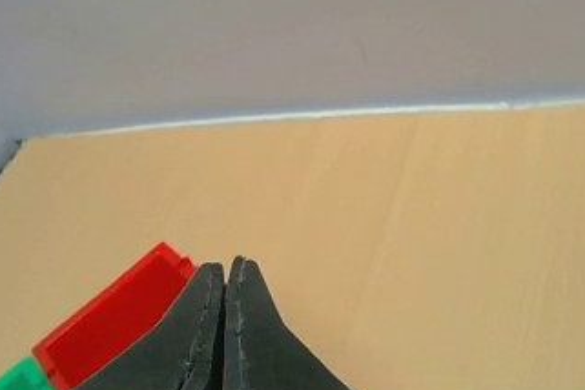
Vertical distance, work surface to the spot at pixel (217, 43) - 9.4 cm.
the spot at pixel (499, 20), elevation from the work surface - 7.9 cm.
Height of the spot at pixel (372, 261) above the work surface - 0.0 cm.
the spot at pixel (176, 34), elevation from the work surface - 11.1 cm.
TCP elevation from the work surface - 29.5 cm.
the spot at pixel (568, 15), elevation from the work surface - 7.6 cm.
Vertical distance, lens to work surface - 39.8 cm.
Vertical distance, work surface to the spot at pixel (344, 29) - 9.0 cm.
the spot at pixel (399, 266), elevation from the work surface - 0.0 cm.
